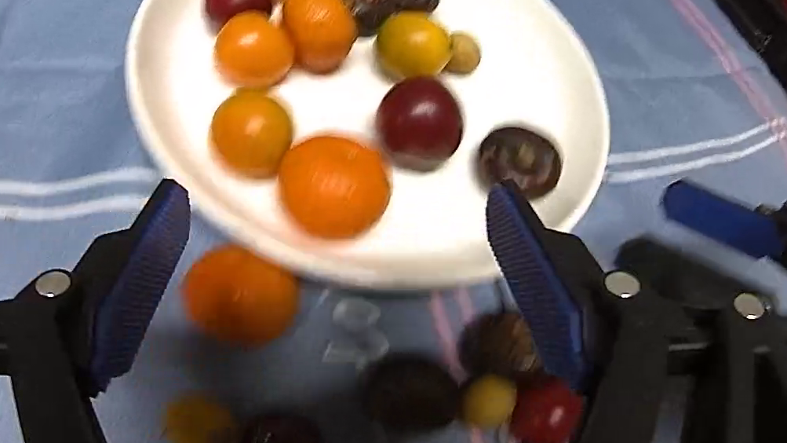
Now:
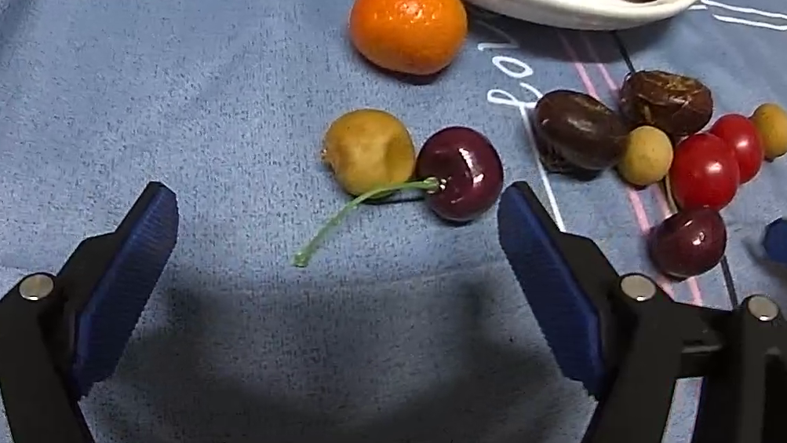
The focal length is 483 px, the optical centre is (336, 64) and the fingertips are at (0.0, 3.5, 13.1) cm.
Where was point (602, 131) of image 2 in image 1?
[429, 407]
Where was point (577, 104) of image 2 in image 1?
[403, 383]
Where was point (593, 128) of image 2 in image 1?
[418, 407]
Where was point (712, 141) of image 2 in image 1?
[559, 390]
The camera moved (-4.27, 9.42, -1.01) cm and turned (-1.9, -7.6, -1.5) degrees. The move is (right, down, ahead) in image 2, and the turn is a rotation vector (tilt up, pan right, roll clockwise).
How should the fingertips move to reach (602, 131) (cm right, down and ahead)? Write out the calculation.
Same point in image 1: (429, 407)
Lens distortion: too large to triangulate
Estimated depth ≈ 14.6 cm
Right of the camera ≈ 9.1 cm
Down from the camera ≈ 2.3 cm
From the fingertips = (right, down, depth) − fingertips = (9.1, 2.3, 14.6) − (0.0, 3.5, 13.1) = (9.1, -1.2, 1.5) cm
Between the fingers? no
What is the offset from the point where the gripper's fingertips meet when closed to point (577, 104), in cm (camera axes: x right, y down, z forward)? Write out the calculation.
Same point in image 1: (403, 383)
Lens distortion: too large to triangulate
Estimated depth ≈ 15.0 cm
Right of the camera ≈ 8.2 cm
Down from the camera ≈ 1.3 cm
From the fingertips = (right, down, depth) − fingertips = (8.2, 1.3, 15.0) − (0.0, 3.5, 13.1) = (8.2, -2.2, 1.9) cm
Between the fingers? no
